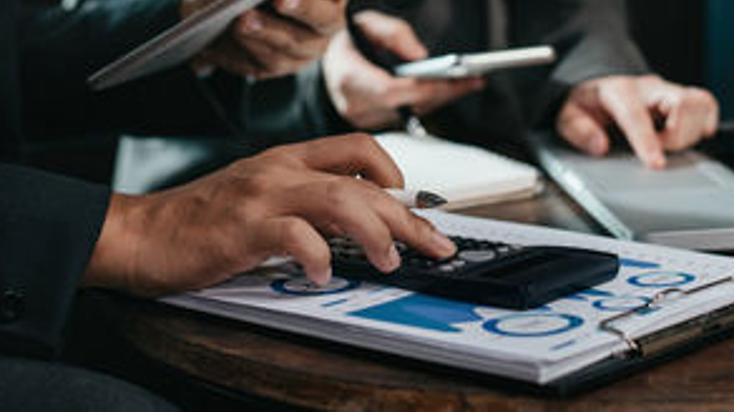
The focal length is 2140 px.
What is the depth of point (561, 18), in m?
1.659
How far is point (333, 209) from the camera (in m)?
1.011
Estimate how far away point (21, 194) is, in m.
1.033
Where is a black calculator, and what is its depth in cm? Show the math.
Pixel: (483, 272)
Opposite edges: (333, 267), (614, 275)
Size in the image = √((614 - 333)² + (275 - 267)²) = 281 px
Actual size ≈ 13.2 cm
Distance from the camera = focal length · actual size / size in the image = 2140 · 13.2 / 281 = 100.5 cm
